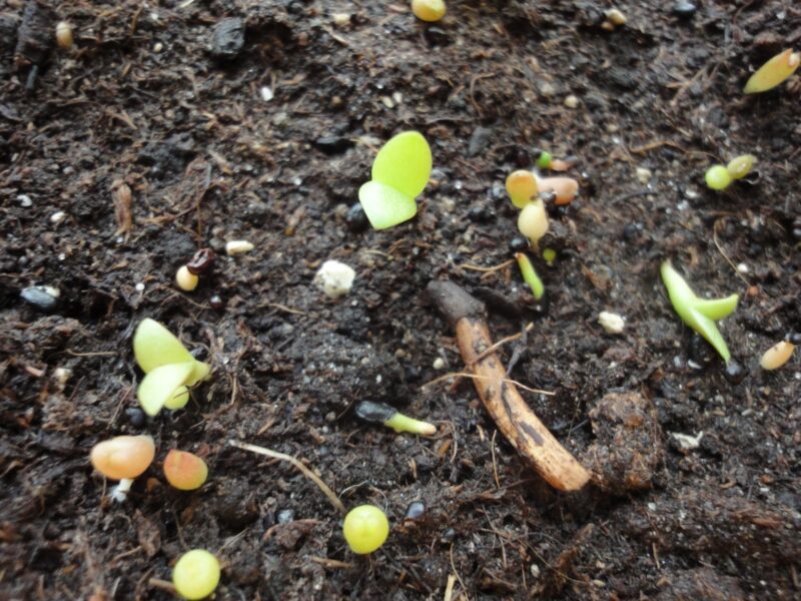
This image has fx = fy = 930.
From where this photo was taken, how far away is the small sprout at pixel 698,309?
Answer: It's about 10cm away.
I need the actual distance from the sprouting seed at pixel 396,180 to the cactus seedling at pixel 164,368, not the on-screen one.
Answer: My estimate is 3cm.
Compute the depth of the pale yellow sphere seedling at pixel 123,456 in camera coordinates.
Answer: Estimated at 8cm.
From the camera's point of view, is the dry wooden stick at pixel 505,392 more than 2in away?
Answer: Yep
